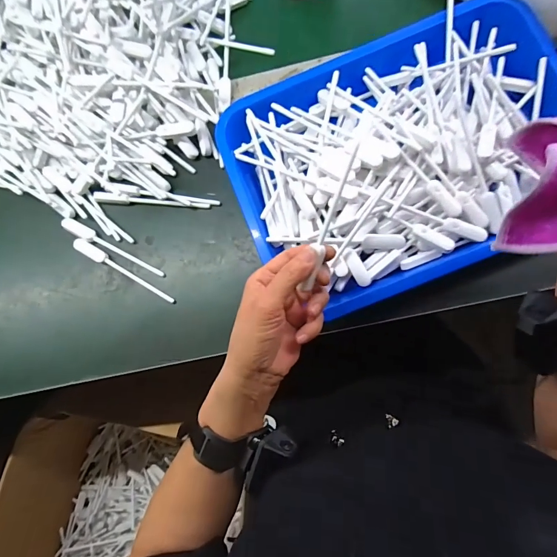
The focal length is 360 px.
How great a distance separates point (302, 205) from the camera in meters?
0.403

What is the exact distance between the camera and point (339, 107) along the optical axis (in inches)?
16.15

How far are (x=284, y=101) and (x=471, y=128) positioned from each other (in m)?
0.209

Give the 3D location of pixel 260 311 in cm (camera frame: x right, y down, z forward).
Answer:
(-1.4, 2.7, 28.7)

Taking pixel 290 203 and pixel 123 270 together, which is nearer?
pixel 290 203

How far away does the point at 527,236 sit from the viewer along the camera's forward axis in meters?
0.237

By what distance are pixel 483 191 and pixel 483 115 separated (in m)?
0.085

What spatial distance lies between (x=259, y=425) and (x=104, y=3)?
51.2 centimetres

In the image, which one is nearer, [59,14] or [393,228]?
[393,228]

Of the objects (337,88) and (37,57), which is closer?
(337,88)

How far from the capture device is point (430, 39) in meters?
0.401

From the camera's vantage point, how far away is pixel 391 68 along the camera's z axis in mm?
426

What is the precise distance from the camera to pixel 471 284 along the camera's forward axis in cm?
39.6

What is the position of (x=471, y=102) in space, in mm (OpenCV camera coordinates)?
(213, -193, 396)

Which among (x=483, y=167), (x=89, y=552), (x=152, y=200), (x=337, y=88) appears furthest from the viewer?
(x=89, y=552)

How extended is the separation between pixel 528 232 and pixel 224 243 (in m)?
0.311

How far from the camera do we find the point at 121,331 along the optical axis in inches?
17.63

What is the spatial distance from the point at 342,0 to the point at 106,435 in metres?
0.881

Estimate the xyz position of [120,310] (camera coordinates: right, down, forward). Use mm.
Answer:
(-190, 40, 448)

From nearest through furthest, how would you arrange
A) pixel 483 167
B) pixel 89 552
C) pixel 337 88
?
pixel 483 167 → pixel 337 88 → pixel 89 552

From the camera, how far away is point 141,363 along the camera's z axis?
44.2 cm

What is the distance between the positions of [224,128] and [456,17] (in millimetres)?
279

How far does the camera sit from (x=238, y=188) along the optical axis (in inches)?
15.90
